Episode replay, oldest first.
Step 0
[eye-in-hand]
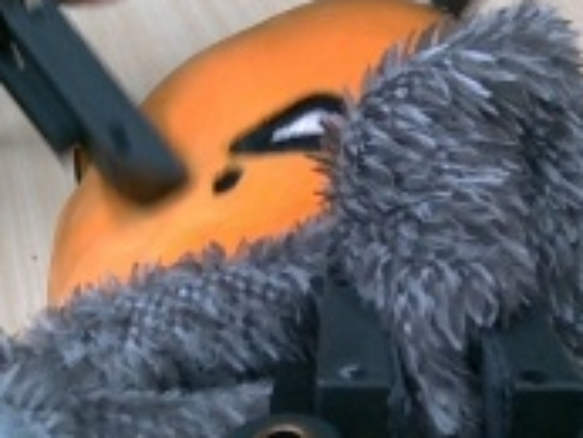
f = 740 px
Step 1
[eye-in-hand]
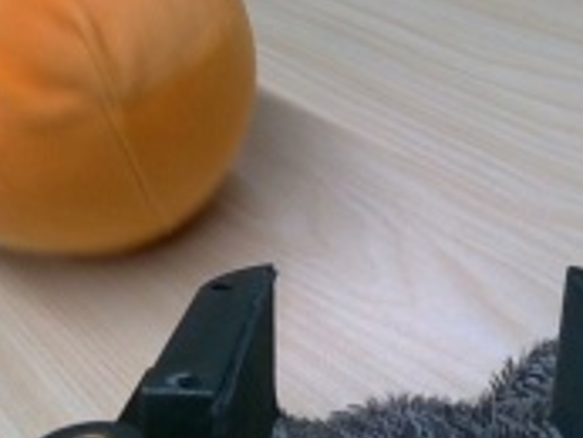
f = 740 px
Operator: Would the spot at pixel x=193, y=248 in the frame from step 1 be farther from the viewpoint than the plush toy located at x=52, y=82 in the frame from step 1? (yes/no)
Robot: yes
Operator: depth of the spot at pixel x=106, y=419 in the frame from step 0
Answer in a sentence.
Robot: That's 8.4 centimetres.
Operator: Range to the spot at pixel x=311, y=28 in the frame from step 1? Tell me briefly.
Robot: About 37.5 centimetres.
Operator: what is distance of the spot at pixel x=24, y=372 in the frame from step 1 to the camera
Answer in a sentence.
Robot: That's 22.7 centimetres.
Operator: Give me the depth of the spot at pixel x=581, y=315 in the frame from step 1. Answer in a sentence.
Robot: The spot at pixel x=581, y=315 in the frame from step 1 sits about 9.4 centimetres away.
